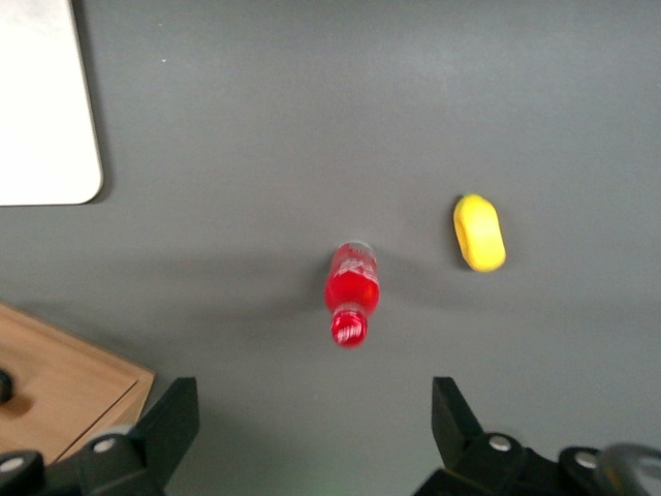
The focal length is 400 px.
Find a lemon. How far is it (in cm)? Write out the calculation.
Location: (479, 233)
Endpoints: (469, 194), (488, 270)
Size in the image = sqrt((488 - 469)**2 + (270 - 194)**2) = 78 px
Physical size ~ 8.3 cm
Depth = focal length * physical size / size in the image = 400 * 8.3 / 78 = 42.6 cm
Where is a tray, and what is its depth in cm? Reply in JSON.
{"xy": [41, 103], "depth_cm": 44.1}
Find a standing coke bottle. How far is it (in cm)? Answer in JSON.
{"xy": [352, 292], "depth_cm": 33.6}
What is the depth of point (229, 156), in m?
0.45
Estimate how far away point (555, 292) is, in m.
0.47
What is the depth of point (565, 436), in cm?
51.2
